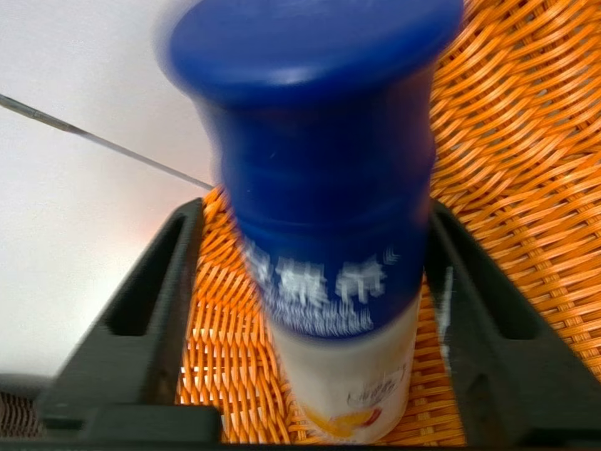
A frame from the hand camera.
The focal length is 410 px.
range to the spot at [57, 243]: 22.0cm
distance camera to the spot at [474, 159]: 19.0cm
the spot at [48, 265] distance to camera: 23.5cm
